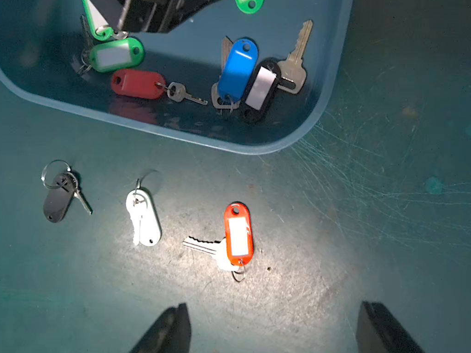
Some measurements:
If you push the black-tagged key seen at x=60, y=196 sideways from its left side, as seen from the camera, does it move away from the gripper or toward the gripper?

Toward the gripper.

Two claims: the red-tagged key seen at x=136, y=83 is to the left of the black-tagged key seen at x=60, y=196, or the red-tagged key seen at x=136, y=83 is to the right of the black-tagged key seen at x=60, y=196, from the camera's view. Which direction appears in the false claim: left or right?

Left.

